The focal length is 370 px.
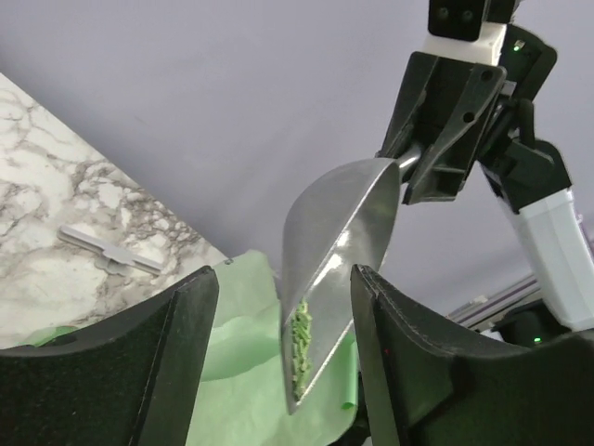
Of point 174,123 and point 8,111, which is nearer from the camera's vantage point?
point 8,111

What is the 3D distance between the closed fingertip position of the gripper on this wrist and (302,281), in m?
0.014

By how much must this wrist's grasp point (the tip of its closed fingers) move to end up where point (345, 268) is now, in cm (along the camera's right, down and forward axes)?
(3.2, 0.4, 5.0)

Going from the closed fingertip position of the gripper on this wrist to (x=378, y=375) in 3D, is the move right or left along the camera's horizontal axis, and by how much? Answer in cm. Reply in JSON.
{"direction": "right", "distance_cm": 2.6}

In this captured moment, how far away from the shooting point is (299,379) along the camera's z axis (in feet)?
0.466

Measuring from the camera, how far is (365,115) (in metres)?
0.622

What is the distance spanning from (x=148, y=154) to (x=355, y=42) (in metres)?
0.410

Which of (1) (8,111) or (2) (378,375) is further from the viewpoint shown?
(1) (8,111)

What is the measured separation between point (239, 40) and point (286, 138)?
0.566 feet

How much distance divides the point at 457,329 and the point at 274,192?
0.633 m

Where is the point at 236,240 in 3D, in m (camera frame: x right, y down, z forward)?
(-0.134, 0.026, 0.761)

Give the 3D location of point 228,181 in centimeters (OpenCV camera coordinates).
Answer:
(-13.6, -8.8, 69.2)

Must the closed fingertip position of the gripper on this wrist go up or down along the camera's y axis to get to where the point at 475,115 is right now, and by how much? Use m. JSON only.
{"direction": "up", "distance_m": 0.096}

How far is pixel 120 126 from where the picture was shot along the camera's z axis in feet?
2.103

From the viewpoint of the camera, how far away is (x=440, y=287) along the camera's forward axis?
817 mm

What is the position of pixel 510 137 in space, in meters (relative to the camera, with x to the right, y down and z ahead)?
(0.199, -0.085, 0.340)

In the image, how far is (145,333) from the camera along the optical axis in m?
0.081

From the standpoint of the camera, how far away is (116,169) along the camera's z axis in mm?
623

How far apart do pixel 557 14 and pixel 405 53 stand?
21.9 cm

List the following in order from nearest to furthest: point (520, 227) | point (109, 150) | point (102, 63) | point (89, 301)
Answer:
1. point (520, 227)
2. point (89, 301)
3. point (102, 63)
4. point (109, 150)

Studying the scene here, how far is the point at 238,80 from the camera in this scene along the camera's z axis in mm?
597

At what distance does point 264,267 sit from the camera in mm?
313

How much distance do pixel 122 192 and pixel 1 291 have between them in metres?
0.257

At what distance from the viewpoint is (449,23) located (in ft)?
0.912

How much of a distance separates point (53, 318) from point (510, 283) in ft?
2.773

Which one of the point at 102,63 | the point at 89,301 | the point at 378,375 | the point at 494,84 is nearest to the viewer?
the point at 378,375

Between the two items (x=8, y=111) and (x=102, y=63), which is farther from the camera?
(x=102, y=63)
